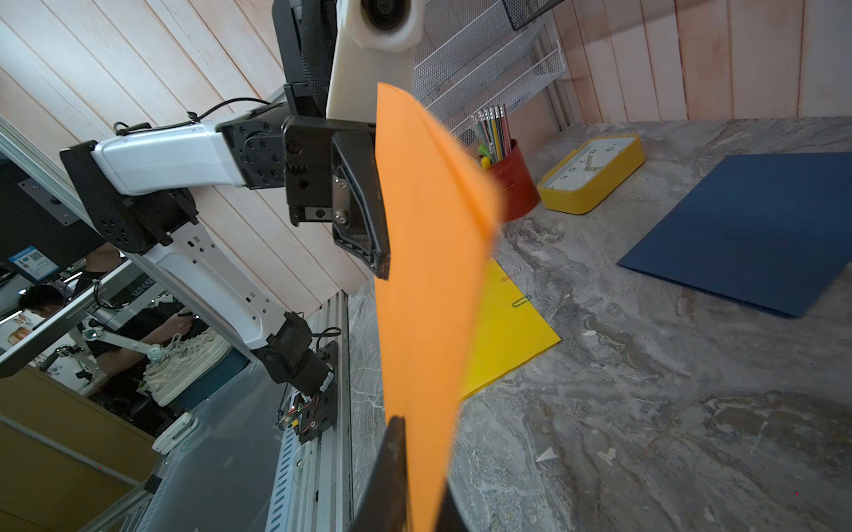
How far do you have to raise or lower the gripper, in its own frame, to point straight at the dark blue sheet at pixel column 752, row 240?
The up/down offset of the dark blue sheet at pixel column 752, row 240 from the tool axis, in gripper coordinates, is 0.029 metres down.
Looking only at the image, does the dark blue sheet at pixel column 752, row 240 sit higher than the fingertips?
Yes.
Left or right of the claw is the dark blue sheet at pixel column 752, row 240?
For the dark blue sheet at pixel column 752, row 240, it's right.
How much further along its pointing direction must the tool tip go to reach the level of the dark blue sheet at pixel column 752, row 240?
Roughly 0.219 metres.
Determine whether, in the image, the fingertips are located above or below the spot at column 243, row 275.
The fingertips appear below the spot at column 243, row 275 in the image.
